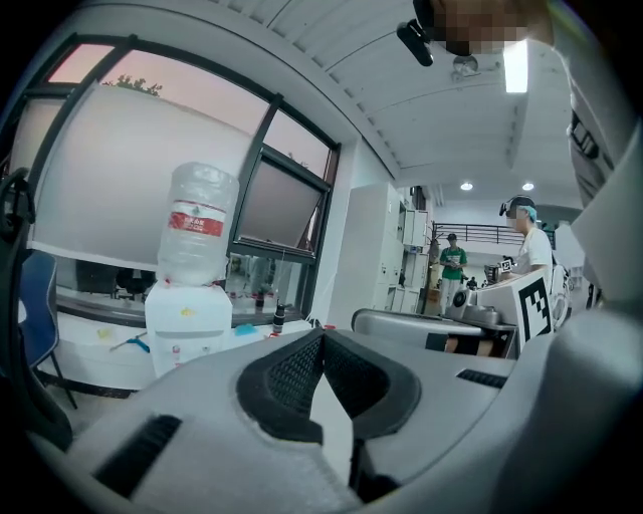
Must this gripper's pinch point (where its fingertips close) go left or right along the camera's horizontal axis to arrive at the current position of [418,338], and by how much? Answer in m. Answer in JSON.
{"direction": "right", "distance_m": 0.059}

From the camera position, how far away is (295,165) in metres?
1.32

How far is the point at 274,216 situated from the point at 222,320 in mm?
1086

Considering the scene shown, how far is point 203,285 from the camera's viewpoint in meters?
0.51

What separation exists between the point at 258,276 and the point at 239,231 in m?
0.56

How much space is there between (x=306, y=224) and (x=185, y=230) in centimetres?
130.6

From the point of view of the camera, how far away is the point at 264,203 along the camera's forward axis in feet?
4.19

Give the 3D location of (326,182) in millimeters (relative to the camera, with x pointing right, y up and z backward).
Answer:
(53, 819, -1609)

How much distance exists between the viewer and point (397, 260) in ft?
4.76

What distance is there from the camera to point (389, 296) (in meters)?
1.53

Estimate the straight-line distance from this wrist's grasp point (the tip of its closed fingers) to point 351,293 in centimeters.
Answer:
124.1

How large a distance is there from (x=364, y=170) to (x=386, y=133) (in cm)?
76.5

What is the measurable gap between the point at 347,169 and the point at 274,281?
1.51 metres

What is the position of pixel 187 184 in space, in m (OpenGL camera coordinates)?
(-0.458, 0.242, -0.390)

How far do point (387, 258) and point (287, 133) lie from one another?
159.1 cm

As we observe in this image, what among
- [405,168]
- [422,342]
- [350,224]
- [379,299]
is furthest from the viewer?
[405,168]

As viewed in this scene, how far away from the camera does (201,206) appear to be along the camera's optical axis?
0.43m

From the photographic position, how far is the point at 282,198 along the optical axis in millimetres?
1393

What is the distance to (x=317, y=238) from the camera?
1.63 metres

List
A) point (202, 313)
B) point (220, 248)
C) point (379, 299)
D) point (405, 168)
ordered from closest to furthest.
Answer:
point (202, 313)
point (220, 248)
point (379, 299)
point (405, 168)

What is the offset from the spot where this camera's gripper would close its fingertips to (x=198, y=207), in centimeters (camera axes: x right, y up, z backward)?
(-42.5, 21.5, -31.0)

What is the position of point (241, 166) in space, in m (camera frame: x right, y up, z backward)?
(-0.643, 0.718, -1.041)

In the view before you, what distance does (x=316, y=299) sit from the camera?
5.114 ft

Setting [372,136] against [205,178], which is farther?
[372,136]

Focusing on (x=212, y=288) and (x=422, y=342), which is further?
(x=212, y=288)

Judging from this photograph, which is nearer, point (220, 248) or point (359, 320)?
point (359, 320)

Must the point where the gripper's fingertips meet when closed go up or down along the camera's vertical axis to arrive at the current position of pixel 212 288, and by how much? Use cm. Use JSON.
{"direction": "down", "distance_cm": 8.9}
